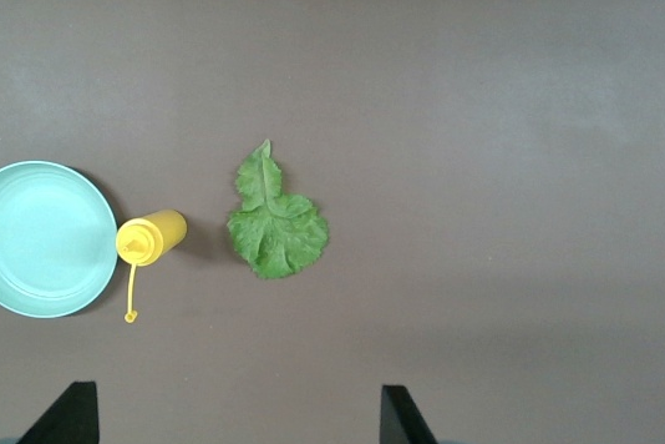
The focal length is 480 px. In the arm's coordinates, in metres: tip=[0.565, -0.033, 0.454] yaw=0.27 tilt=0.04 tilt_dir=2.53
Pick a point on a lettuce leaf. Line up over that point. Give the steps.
Lettuce leaf: pixel (279, 231)
Spot straight below the gripper: (273, 237)
Gap right in the image ≈ 0.008 m
Gap up in the image ≈ 0.008 m
Image right, in the arm's axes = (cos(yaw), sin(yaw)) = (cos(0.27), sin(0.27)) = (0.964, 0.267)
Image up, in the arm's axes = (-sin(yaw), cos(yaw)) = (-0.267, 0.964)
Move = gap right × image right + gap up × image up = 0.008 × (0.964, 0.267) + 0.008 × (-0.267, 0.964) = (0.006, 0.010) m
Goal = tip + move = (0.565, -0.033) + (0.006, 0.010) = (0.571, -0.023) m
Length of the move = √(0.006² + 0.010²) = 0.012 m
Already lined up (within 0.02 m)? 0.012 < 0.02, so yes
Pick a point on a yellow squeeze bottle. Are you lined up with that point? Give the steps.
Yellow squeeze bottle: pixel (143, 237)
Spot straight below the gripper: (273, 237)
Gap right in the image ≈ -0.122 m
Gap up in the image ≈ 0.019 m
Image right, in the arm's axes = (cos(yaw), sin(yaw)) = (cos(0.27), sin(0.27)) = (0.964, 0.267)
Image up, in the arm's axes = (-sin(yaw), cos(yaw)) = (-0.267, 0.964)
Move = gap right × image right + gap up × image up = -0.122 × (0.964, 0.267) + 0.019 × (-0.267, 0.964) = (-0.123, -0.014) m
Goal = tip + move = (0.565, -0.033) + (-0.123, -0.014) = (0.442, -0.047) m
Length of the move = √((-0.123)² + (-0.014)²) = 0.124 m
Lined up (within 0.02 m)? 0.124 ≥ 0.02, so no
